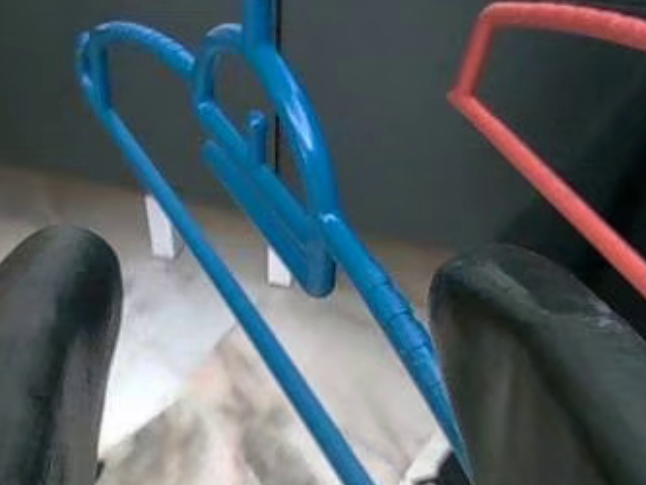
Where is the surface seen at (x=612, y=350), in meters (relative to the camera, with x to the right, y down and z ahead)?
(0.026, 0.010, 0.074)

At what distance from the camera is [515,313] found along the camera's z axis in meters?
0.08

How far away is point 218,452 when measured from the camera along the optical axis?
943 mm

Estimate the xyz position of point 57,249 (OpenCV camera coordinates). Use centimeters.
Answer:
(-3.2, 0.1, 9.0)

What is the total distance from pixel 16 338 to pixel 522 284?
53mm

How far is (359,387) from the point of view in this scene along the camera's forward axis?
1.02 m

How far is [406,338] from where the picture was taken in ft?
0.48

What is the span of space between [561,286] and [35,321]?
0.05 metres

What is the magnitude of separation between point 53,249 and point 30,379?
0.094ft

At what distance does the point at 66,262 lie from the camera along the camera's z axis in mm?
87

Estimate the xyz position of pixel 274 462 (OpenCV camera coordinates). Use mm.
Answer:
(-58, 262, 938)

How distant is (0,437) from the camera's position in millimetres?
60

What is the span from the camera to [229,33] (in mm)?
183

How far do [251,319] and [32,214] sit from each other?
1087mm

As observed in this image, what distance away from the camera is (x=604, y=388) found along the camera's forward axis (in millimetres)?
71

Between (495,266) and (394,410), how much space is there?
0.93 metres

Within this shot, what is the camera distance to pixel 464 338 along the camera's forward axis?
0.303ft
